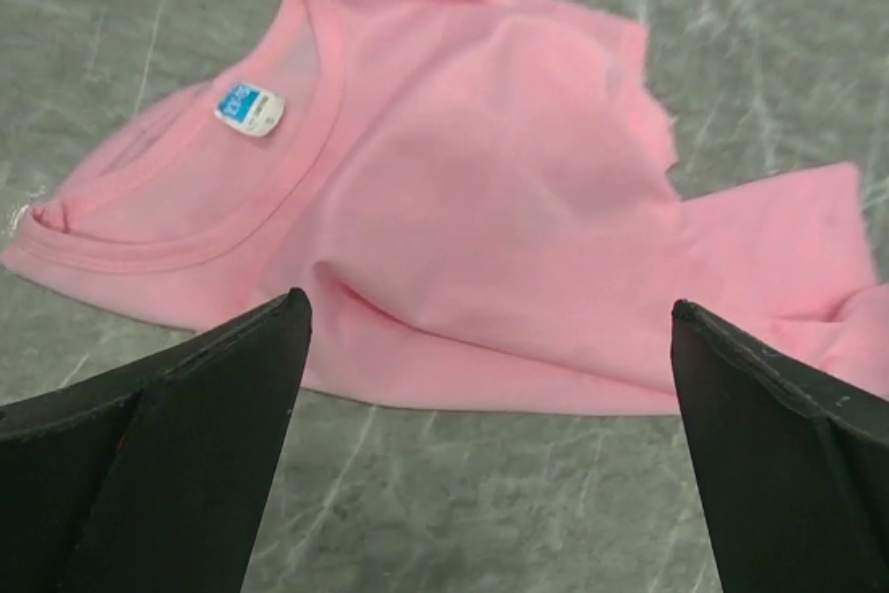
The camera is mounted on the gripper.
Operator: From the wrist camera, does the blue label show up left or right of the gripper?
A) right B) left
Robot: B
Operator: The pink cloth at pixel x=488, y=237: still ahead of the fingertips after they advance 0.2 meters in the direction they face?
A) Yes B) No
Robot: B
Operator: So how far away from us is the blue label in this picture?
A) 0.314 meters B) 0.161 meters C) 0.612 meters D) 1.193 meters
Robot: A
